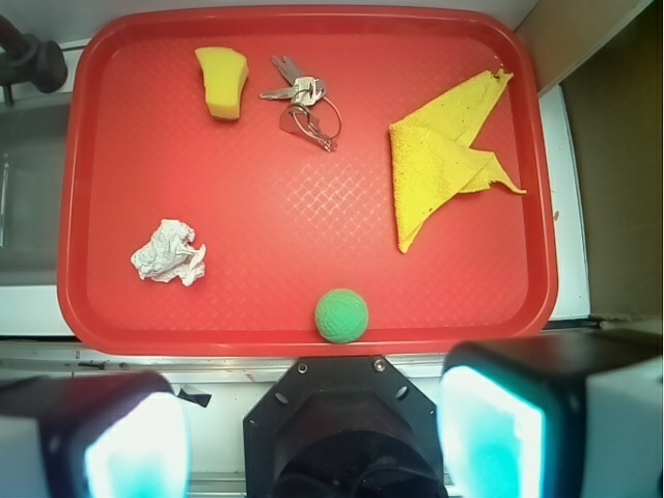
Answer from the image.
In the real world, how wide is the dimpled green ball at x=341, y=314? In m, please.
0.04 m

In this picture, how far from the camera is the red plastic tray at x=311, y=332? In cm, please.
31 cm

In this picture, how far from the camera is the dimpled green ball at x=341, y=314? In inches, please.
11 in

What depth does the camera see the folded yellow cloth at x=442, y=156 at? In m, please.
0.32 m

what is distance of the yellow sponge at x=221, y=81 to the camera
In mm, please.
311 mm

